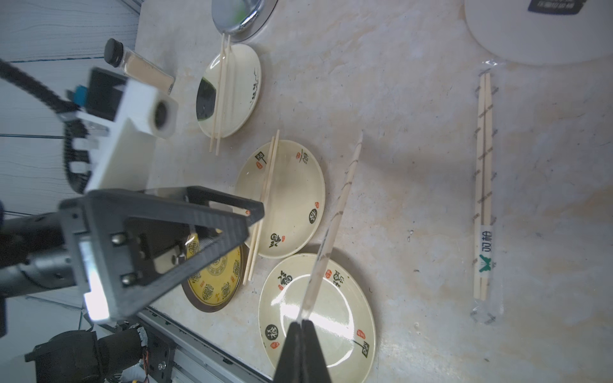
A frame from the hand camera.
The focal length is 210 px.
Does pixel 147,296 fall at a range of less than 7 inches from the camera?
Yes
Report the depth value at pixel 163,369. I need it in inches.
14.6
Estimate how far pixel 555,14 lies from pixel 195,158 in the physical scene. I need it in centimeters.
47.0
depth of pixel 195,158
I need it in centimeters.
40.7
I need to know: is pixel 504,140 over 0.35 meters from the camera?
No
